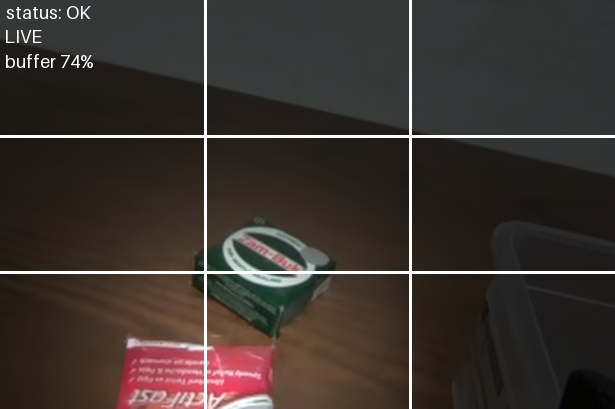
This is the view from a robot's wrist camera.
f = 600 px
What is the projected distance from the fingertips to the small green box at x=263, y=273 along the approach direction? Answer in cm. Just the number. 21.7
